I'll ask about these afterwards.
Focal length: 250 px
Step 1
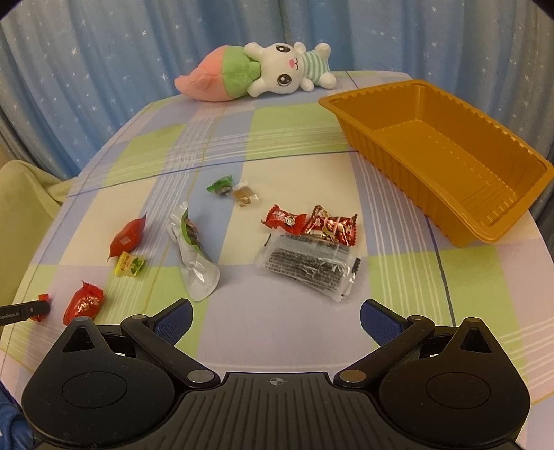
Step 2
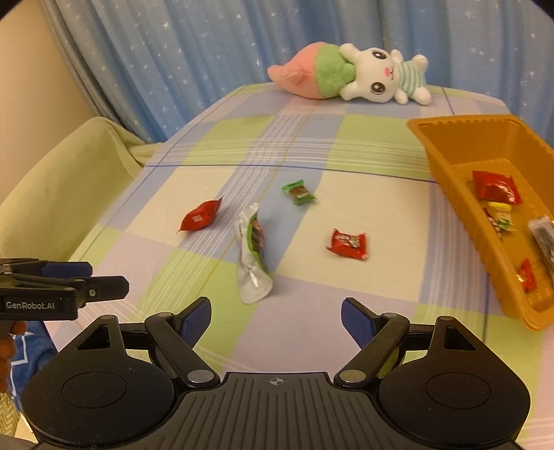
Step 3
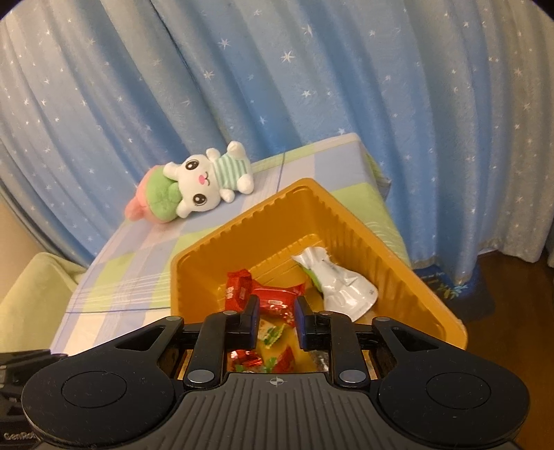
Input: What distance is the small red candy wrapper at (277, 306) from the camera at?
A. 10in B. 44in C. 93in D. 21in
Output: A
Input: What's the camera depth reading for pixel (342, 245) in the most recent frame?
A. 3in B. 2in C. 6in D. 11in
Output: D
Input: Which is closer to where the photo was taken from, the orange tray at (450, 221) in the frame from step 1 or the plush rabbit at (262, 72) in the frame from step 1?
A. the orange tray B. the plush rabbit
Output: A
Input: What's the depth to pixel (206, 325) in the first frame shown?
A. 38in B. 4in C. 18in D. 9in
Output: D
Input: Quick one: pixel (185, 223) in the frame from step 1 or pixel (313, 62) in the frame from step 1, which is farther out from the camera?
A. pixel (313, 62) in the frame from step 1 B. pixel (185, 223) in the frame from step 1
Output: A
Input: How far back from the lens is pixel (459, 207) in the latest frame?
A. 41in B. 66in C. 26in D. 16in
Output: C
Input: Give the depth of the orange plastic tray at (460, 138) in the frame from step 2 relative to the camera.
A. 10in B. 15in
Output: A
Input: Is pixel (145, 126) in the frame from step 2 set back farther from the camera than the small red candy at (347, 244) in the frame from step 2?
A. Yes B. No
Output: A
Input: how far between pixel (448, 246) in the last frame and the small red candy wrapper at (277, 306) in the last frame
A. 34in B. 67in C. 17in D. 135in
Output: A
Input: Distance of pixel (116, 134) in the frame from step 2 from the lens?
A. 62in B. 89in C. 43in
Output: C
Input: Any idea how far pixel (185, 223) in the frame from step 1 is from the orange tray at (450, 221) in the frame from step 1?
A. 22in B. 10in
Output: B
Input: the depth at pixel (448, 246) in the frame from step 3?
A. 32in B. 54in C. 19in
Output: A
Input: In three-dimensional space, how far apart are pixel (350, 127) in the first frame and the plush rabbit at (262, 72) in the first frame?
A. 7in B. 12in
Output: B
